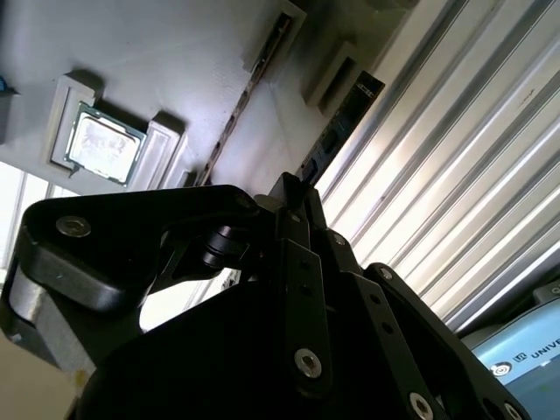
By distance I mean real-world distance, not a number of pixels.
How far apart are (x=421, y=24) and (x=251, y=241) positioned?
6.04 inches

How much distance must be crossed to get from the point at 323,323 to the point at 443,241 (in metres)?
0.212

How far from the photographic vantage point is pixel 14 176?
0.216 metres

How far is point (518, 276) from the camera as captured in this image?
0.274 meters

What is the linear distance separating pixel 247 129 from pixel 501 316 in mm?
270

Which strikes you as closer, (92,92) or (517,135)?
(92,92)

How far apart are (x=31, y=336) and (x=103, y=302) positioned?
0.024 metres

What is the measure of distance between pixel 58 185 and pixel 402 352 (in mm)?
221

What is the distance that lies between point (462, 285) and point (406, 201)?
99mm

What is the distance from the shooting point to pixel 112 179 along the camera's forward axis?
200mm

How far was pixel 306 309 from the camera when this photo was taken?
0.075 meters

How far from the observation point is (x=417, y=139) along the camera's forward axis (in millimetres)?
214

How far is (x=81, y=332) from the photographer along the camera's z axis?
65mm

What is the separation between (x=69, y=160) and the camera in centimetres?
19.5

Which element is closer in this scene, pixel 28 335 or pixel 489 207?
pixel 28 335

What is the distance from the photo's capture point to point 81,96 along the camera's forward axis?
17.9cm

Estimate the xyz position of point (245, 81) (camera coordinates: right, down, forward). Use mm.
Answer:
(-18, -69, 188)

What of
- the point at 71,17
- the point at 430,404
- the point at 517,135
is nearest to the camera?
the point at 430,404

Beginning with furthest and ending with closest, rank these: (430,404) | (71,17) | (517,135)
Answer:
1. (517,135)
2. (71,17)
3. (430,404)

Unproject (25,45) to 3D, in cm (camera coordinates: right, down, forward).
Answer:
(-12.9, -8.3, 17.4)

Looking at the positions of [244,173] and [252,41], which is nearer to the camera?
[252,41]

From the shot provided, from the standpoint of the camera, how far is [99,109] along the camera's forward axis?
18.6 centimetres

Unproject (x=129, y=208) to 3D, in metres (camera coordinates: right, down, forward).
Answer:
(-0.037, 0.000, 0.086)
